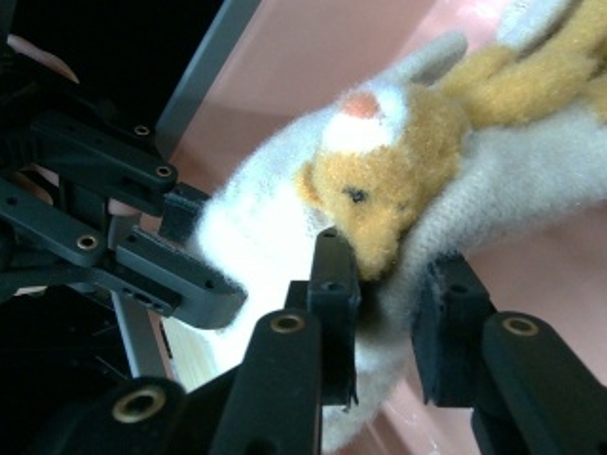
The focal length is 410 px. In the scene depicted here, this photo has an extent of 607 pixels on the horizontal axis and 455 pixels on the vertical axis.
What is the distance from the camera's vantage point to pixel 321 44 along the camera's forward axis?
187 mm

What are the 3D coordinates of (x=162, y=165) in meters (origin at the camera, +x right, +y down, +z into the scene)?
(-0.052, -0.023, 0.157)

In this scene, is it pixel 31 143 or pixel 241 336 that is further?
pixel 31 143

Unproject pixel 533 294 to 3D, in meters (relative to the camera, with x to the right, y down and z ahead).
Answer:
(0.087, 0.026, 0.149)

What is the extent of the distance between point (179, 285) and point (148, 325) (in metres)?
0.068

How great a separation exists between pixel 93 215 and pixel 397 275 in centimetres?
13.0

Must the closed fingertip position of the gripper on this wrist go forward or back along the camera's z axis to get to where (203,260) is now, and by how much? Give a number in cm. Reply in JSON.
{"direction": "forward", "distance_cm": 2.0}

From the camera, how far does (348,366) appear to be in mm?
76

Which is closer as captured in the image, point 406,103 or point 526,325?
point 526,325

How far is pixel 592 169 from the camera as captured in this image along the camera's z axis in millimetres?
91

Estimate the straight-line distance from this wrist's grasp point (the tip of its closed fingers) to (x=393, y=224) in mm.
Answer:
23

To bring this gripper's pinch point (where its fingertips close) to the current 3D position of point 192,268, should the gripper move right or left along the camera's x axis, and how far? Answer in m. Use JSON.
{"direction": "left", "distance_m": 0.053}

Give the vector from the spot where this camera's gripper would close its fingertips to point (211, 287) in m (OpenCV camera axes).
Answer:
(-0.047, 0.012, 0.020)

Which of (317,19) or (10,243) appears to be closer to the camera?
(10,243)

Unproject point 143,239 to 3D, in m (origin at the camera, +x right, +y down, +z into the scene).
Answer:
(-0.049, 0.004, 0.131)

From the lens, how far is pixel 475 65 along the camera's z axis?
0.355ft

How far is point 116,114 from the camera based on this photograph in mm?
166

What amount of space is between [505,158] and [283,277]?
0.209 feet

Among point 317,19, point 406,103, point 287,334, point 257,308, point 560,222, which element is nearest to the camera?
point 287,334

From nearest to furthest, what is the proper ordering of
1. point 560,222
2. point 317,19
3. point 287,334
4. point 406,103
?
point 287,334 < point 406,103 < point 560,222 < point 317,19

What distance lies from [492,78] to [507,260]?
8.4 centimetres

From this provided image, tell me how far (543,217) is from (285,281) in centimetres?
6.7

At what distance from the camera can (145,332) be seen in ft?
0.597

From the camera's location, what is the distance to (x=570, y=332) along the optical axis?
13.8 centimetres

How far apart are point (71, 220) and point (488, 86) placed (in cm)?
12.4

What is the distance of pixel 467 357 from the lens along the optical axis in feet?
0.236

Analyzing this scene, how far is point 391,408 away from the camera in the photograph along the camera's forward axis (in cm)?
18.2
